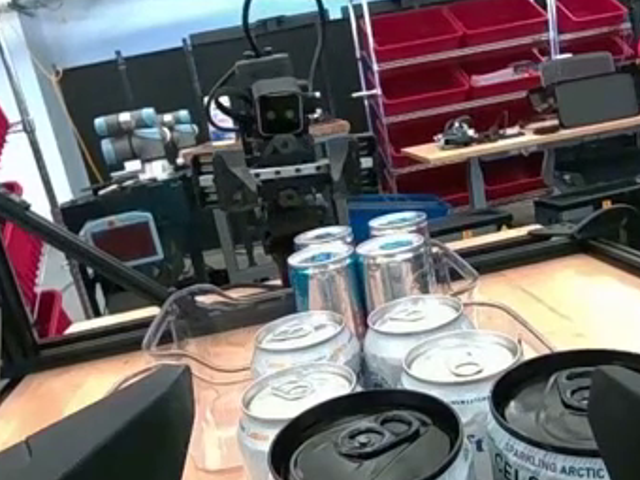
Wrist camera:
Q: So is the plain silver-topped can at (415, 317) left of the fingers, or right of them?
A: Right, I think.
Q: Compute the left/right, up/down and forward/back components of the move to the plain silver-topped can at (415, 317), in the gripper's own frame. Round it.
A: The gripper should go 3 centimeters right, 8 centimeters down and 22 centimeters forward.
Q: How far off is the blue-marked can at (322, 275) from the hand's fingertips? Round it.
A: About 35 centimeters straight-line.
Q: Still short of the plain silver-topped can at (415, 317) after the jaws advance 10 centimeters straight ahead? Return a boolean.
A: True
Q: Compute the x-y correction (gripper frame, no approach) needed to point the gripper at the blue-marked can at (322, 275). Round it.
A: To line the gripper up with the blue-marked can at (322, 275) in its own frame, it should move 2 centimeters left and 10 centimeters down.
